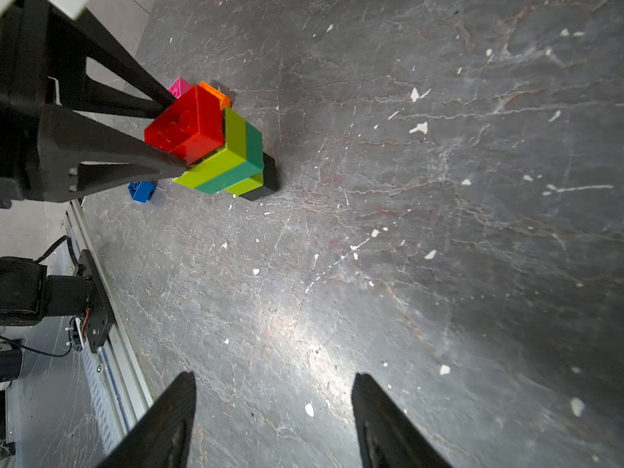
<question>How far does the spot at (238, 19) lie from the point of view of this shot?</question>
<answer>32.2 cm</answer>
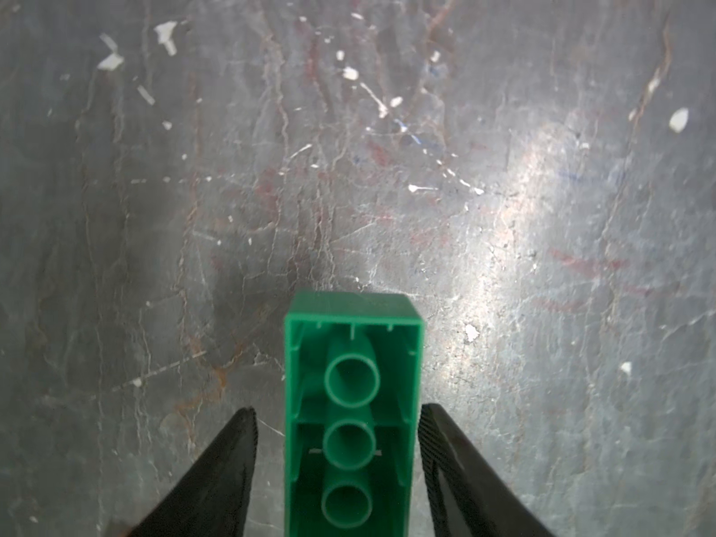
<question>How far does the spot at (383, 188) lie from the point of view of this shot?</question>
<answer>12.2 cm</answer>
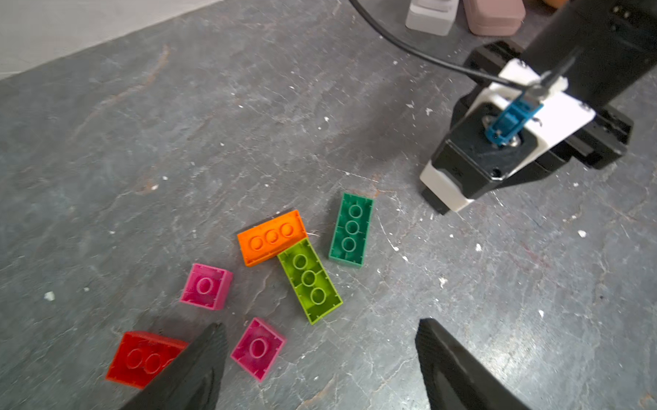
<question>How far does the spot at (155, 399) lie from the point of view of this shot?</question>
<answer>6.4 cm</answer>
